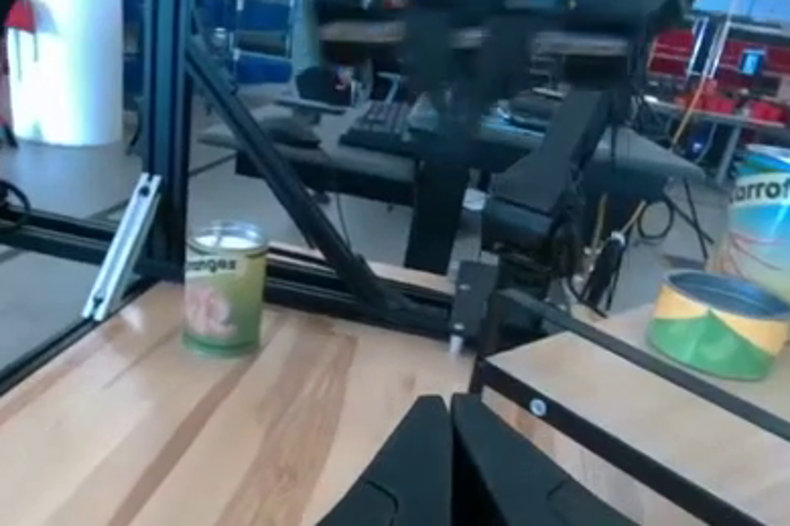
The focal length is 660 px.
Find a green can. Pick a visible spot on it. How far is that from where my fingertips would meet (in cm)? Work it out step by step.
Where the fingertips would meet: pixel (437, 429), depth ≈ 10.9 cm
Green can: pixel (226, 246), depth ≈ 52.1 cm
Ahead = object depth − fingertip depth = 52.1 − 10.9 = 41.2 cm
Right of the fingertips ≈ -12.7 cm
Down from the fingertips ≈ -7.4 cm
Straight-line distance = √(ahead² + right² + down²) = √(41.2² + (-12.7)² + (-7.4)²) = 43.7 cm
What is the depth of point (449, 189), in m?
1.053
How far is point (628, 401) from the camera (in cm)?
28.5
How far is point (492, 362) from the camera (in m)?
0.297
